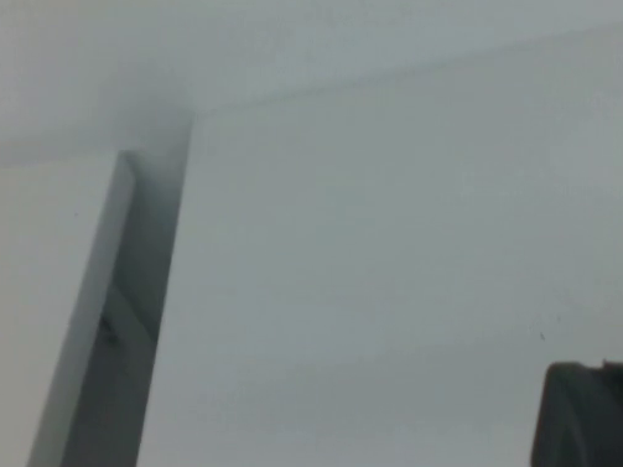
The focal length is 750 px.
Question: the depth at the spot at <92, 129> in centimetres? Roughly is fine.
Answer: 65 cm

Question: Compare the depth of the spot at <409, 317> and the spot at <86, 368>. Which is farther?
Answer: the spot at <86, 368>

Question: What is the distance between the camera and the spot at <31, 310> in centimetres? Roughly is fine.
Answer: 53 cm

Question: Please compute the straight-line distance between the spot at <415, 271> and the spot at <409, 317>. (in centimetres) Roughly is fine.
Answer: 3 cm

Question: I'd like the distance from the camera to the spot at <102, 229>. (in centimetres) Roughly is fine.
Answer: 58 cm

Question: how far away is the spot at <415, 271> from the camera in this shot
(in centimetres) Roughly is fine.
Answer: 46 cm

